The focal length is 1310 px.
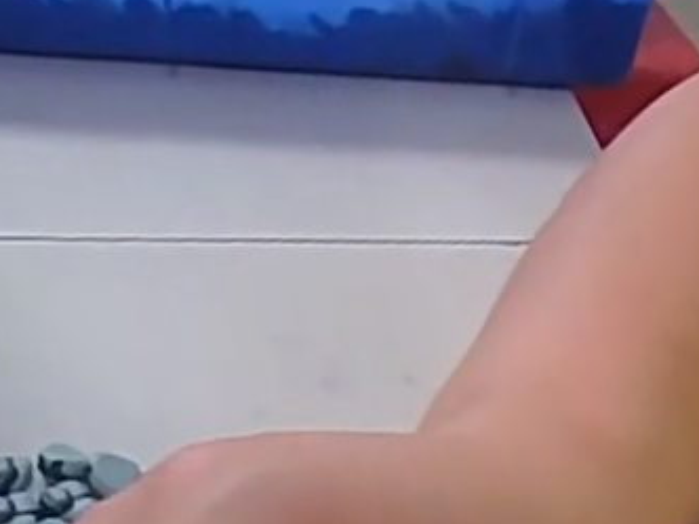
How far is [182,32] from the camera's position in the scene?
47.9cm

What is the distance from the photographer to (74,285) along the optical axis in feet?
1.208

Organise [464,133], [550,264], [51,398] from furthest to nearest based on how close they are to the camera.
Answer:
[464,133] → [51,398] → [550,264]

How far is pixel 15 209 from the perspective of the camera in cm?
39.5

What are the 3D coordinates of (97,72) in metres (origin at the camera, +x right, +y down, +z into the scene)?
(-0.090, -0.068, 0.476)

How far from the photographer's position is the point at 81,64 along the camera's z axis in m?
0.480

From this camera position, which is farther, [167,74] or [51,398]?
[167,74]

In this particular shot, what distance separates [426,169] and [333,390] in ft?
0.409

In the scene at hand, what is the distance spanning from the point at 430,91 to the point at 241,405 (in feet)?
0.629

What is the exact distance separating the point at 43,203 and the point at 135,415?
0.339 feet

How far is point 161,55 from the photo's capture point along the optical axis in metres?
0.483

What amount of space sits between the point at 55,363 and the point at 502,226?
0.144 m

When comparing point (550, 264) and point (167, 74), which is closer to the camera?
point (550, 264)

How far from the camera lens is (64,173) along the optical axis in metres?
0.418

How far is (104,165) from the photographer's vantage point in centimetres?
42.4

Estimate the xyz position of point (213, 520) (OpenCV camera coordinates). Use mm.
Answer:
(-15, 28, 144)

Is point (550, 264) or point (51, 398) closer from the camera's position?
point (550, 264)

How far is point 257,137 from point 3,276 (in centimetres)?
11.4

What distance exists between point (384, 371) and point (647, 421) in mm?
136

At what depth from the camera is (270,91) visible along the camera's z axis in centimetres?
48.0

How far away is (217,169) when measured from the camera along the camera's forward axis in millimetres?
431

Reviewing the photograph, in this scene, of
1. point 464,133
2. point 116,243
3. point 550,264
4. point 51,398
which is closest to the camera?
point 550,264

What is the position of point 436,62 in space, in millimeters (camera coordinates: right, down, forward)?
(32, -74, 483)
